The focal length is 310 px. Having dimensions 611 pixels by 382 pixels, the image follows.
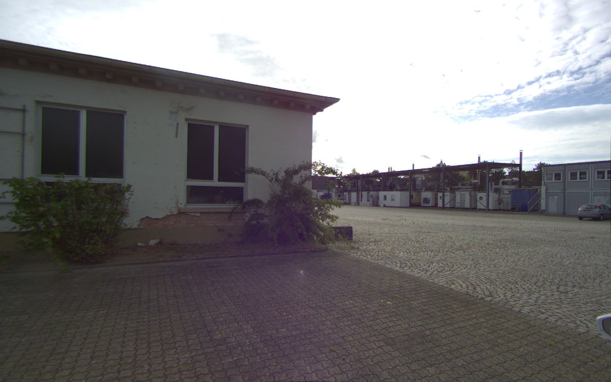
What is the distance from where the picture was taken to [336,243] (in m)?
8.92

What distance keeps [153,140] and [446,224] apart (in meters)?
15.1

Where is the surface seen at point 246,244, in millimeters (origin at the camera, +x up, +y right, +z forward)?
(-1213, -1504, 7696)

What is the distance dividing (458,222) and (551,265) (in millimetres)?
11410

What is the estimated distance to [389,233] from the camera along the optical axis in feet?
38.9

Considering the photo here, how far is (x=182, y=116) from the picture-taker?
808 centimetres

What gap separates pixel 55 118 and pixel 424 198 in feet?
187

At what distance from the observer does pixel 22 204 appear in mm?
5516

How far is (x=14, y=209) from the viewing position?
6.50m

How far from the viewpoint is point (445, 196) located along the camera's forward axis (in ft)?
180

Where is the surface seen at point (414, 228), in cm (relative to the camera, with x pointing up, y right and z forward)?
(-159, 503, 1479)

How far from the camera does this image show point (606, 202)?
33481 mm

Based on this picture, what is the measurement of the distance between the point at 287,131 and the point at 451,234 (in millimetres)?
7487

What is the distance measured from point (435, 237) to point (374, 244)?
124 inches

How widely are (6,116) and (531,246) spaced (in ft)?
44.1

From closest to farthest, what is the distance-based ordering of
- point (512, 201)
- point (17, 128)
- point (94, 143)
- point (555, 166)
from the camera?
point (17, 128) < point (94, 143) < point (555, 166) < point (512, 201)

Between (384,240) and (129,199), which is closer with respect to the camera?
(129,199)

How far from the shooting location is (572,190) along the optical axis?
3616 cm

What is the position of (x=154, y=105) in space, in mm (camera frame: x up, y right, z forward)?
(2064, -3744, 7662)

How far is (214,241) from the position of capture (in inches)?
325

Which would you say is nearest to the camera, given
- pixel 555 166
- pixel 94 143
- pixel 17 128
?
pixel 17 128

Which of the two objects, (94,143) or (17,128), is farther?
(94,143)
